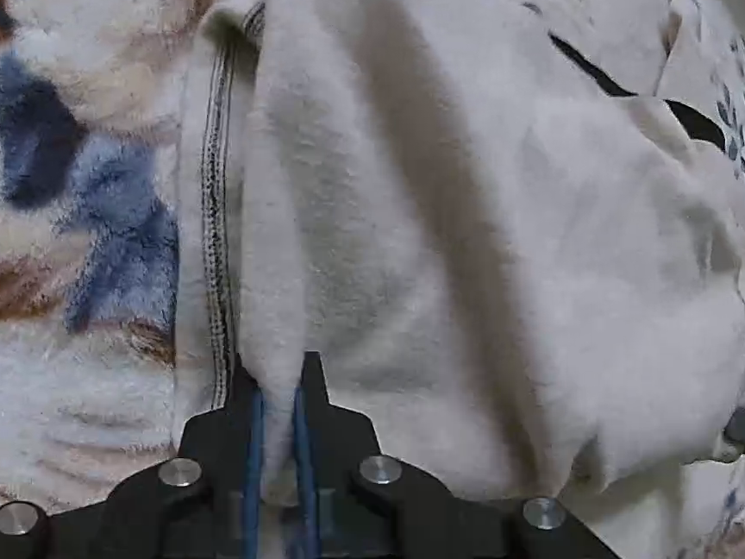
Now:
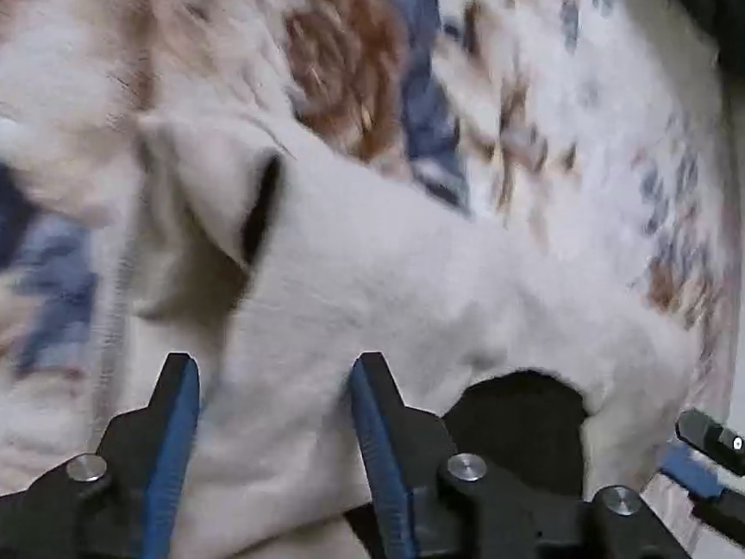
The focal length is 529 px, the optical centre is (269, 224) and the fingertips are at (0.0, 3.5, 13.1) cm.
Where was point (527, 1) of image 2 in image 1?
out of view
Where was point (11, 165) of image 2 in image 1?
[51, 80]
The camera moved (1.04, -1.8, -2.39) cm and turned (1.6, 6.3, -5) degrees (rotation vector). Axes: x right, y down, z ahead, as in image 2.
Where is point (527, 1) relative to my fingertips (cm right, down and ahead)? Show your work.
Match in image 1: out of view, so can't triangulate
Depth ≈ 26.9 cm
Right of the camera ≈ 15.4 cm
Down from the camera ≈ -13.4 cm
Offset = (right, down, depth) - fingertips = (15.4, -13.4, 26.9) - (0.0, 3.5, 13.1) = (15.4, -16.9, 13.8) cm
Between the fingers? no
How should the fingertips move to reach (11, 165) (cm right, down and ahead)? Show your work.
Match in image 1: (51, 80)
Lens distortion: significant, but it mostly cancels in the depth
Without the rotation = (51, 80) rotated by (-1.6, -6.3, 5) degrees = (-5, 67)
Parallax in y = 67 - 165 = -98 px
Pixels from centre = 67 - 224 = -157 px
Depth = (focal length * move down - pixels from centre * move ahead) / parallax = (529 * (-1.8) - (-157) * (-2.39)) / (-98) = (-952.2 - 375.23) / (-98) = -1327.43 / (-98) = 13.5 cm
Right of the camera ≈ -7.2 cm
Down from the camera ≈ -1.7 cm
Offset = (right, down, depth) - fingertips = (-7.2, -1.7, 13.5) - (0.0, 3.5, 13.1) = (-7.2, -5.2, 0.4) cm
Between the fingers? no
